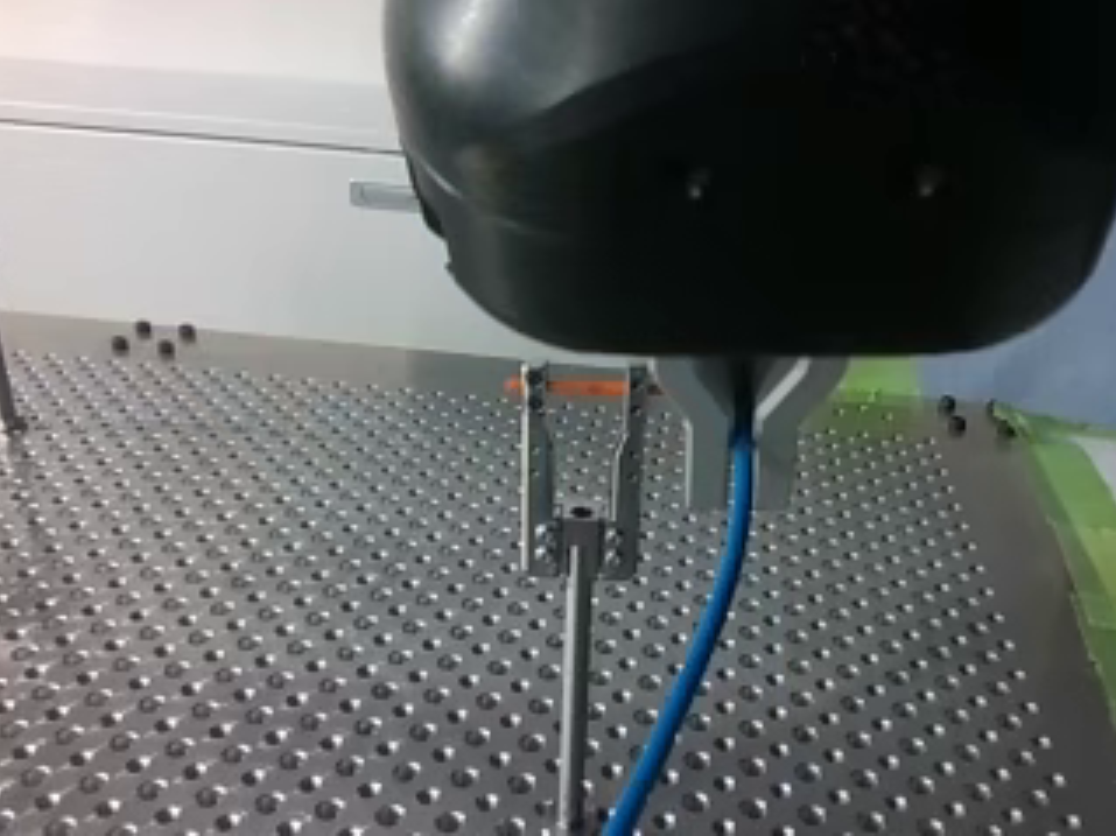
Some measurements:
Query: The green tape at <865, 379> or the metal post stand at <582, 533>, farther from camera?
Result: Of the green tape at <865, 379> and the metal post stand at <582, 533>, the camera is farther from the green tape.
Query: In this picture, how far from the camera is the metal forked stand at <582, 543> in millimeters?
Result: The depth at the metal forked stand at <582, 543> is 294 mm.
